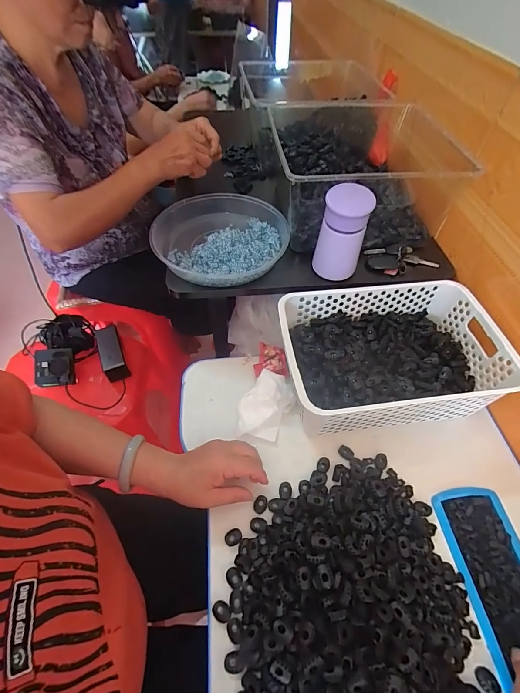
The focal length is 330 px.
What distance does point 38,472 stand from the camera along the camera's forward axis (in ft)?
1.075

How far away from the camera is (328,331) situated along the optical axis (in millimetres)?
526

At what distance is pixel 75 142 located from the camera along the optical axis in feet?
2.304

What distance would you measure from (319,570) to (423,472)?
208 mm

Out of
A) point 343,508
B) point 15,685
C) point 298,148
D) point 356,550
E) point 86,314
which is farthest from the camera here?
point 86,314

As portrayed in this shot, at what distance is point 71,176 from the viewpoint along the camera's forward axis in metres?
0.699

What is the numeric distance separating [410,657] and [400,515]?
0.440 ft

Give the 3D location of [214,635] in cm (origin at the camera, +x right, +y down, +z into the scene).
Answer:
(-4.9, 31.3, 35.6)

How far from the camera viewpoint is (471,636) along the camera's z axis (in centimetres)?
35.8

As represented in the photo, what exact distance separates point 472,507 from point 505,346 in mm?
226

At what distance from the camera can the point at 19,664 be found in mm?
230

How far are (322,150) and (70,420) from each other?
2.095ft

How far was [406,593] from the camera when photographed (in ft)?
1.126

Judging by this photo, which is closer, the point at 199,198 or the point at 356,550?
the point at 356,550

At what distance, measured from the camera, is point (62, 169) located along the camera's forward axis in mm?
677

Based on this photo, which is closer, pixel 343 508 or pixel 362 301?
pixel 343 508

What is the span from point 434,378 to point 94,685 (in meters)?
0.507

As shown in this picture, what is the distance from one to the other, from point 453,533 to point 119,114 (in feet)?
3.652

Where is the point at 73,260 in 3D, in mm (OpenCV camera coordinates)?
(-461, -213, 813)

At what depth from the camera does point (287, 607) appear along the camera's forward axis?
0.347 m

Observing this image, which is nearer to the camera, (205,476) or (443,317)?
(205,476)

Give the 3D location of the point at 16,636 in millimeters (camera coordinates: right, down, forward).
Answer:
(-176, 210, 238)

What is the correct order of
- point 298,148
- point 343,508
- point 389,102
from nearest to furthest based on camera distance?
1. point 343,508
2. point 298,148
3. point 389,102
